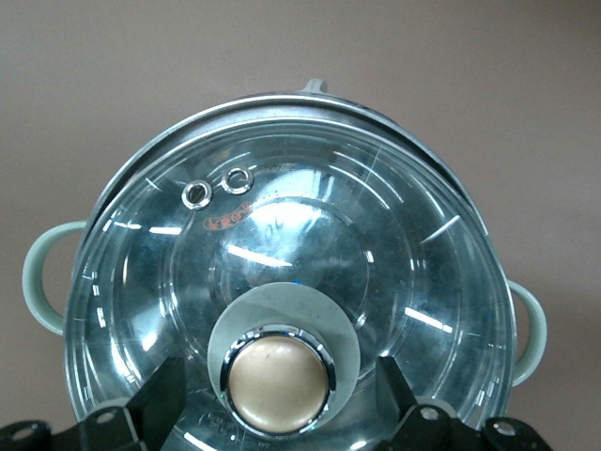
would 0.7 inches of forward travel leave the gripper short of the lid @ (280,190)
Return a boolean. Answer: true
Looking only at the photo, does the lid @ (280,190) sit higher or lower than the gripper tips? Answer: higher
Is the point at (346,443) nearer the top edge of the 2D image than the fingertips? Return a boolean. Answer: false
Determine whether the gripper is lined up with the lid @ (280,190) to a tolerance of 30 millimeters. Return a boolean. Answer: false
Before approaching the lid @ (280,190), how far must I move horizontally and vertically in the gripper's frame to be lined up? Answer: left 0.1 inches, up 3.2 inches
